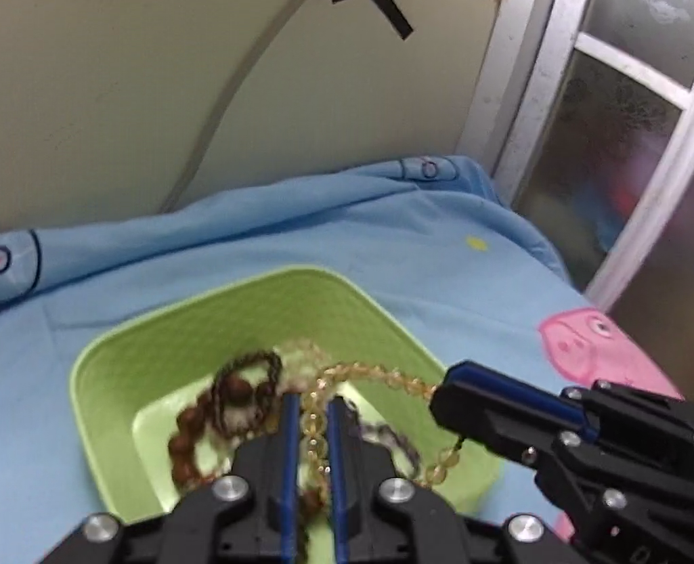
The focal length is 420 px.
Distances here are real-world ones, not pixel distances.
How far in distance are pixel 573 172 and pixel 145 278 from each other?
52.1 cm

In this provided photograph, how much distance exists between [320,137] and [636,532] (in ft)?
1.280

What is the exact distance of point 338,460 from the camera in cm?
9.0

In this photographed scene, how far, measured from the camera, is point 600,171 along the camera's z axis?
45.9 centimetres

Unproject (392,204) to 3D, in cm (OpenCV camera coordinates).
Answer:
(4.6, -7.9, 41.6)

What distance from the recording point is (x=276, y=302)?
25.5 cm

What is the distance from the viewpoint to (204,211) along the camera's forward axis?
31.2 centimetres

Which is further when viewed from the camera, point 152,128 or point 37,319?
point 152,128

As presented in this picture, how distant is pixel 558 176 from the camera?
0.511 meters

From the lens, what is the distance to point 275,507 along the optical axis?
0.071 meters

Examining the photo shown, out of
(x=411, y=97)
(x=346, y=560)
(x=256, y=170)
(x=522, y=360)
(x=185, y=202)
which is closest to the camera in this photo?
(x=346, y=560)

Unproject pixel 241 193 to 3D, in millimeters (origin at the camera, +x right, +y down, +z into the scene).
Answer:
(-85, -74, 330)

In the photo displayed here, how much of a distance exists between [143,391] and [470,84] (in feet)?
1.642

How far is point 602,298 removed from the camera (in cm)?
44.6

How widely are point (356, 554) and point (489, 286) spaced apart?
13.38 inches

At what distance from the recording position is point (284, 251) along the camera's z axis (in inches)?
13.38

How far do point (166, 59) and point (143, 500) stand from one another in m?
0.282

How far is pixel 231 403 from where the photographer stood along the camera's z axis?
0.217 m

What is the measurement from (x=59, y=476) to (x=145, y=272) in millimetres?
160

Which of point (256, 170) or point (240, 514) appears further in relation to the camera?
point (256, 170)

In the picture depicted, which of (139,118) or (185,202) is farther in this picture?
(185,202)

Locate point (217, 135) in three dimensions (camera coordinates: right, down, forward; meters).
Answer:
(-0.104, -0.124, 0.320)

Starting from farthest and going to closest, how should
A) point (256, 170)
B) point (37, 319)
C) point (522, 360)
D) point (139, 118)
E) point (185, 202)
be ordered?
1. point (256, 170)
2. point (185, 202)
3. point (522, 360)
4. point (139, 118)
5. point (37, 319)
